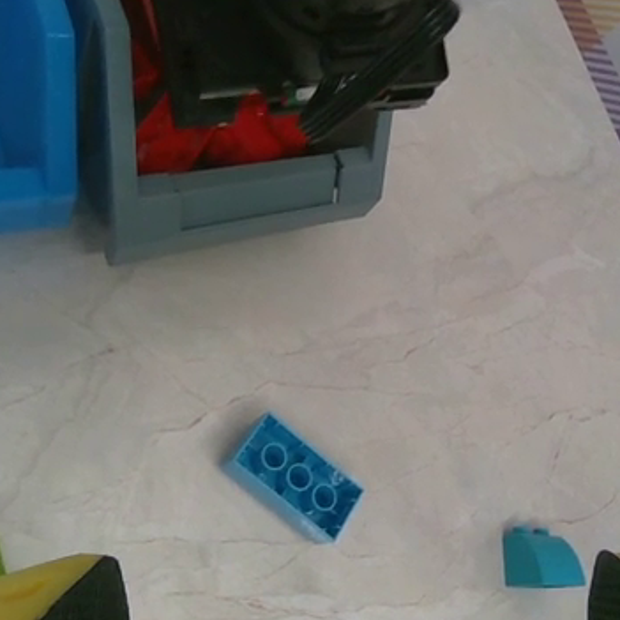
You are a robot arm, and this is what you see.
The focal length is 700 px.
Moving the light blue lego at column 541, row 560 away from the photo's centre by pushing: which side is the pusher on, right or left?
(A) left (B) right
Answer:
(A) left
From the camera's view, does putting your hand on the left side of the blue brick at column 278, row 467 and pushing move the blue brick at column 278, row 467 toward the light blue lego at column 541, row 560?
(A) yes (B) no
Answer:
(A) yes
